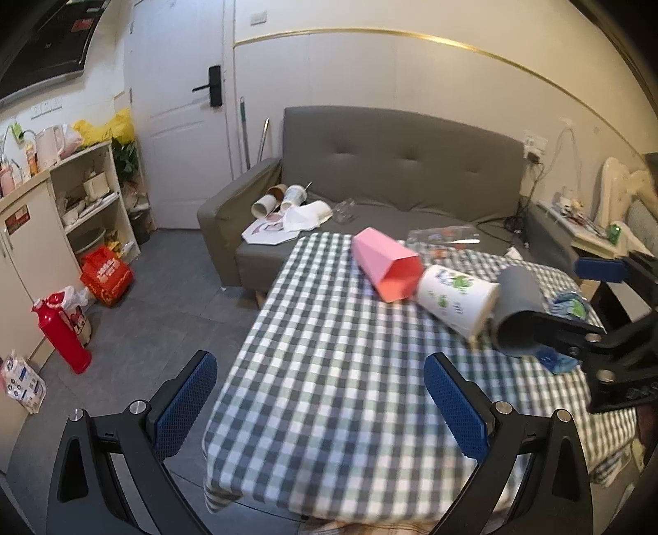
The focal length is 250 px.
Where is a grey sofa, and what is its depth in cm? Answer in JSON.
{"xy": [390, 165], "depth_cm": 98.2}
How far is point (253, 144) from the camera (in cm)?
116.1
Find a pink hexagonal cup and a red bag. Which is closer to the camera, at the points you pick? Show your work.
Pink hexagonal cup: pixel (387, 267), depth: about 27.1 cm
Red bag: pixel (106, 275), depth: about 94.7 cm
Compare the depths: 27.1 < 94.7
Answer: pink hexagonal cup
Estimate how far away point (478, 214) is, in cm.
97.0
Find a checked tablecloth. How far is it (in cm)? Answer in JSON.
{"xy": [329, 370], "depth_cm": 22.6}
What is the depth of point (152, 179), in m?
1.395
